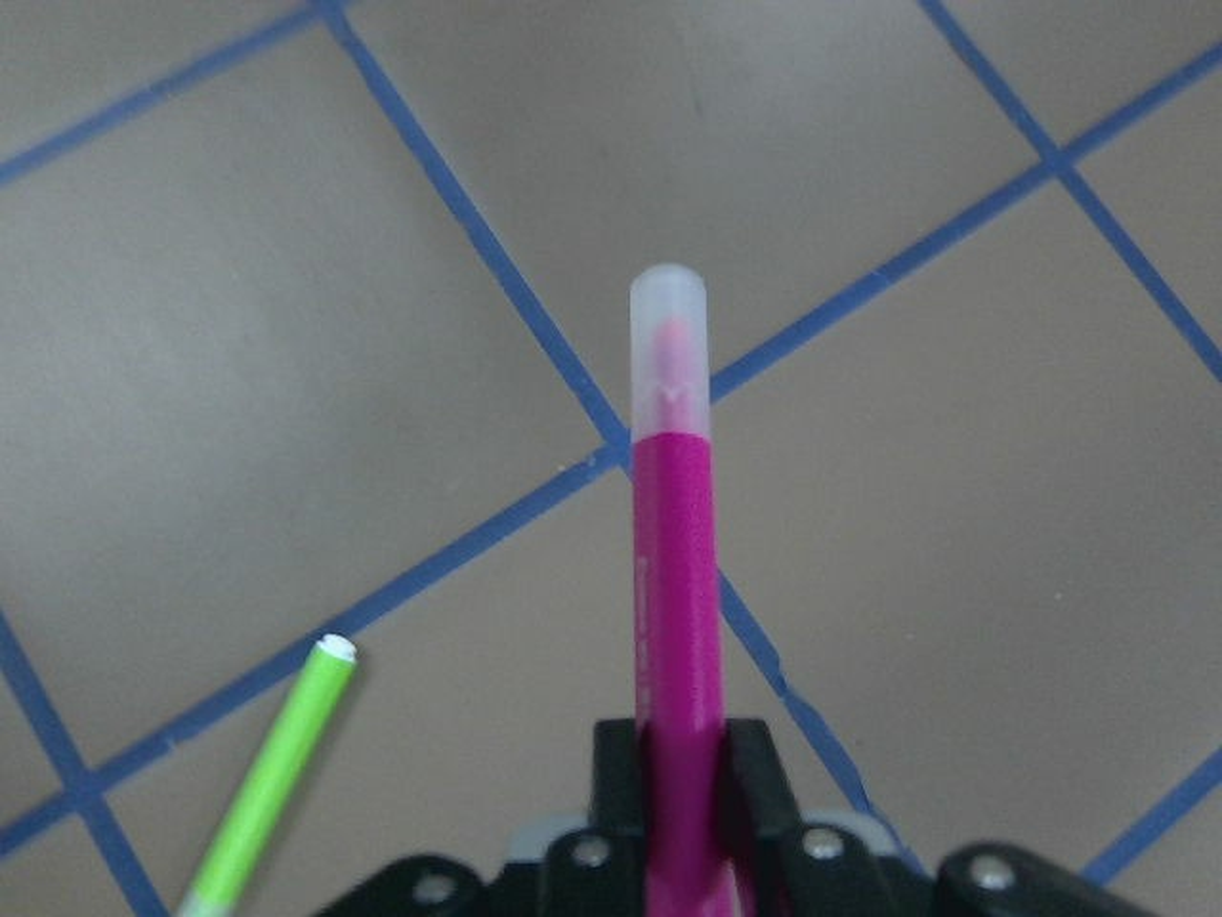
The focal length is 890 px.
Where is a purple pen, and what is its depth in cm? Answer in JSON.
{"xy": [680, 721], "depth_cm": 15.0}
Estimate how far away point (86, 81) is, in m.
0.384
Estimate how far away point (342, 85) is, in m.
0.390
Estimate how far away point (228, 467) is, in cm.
35.3
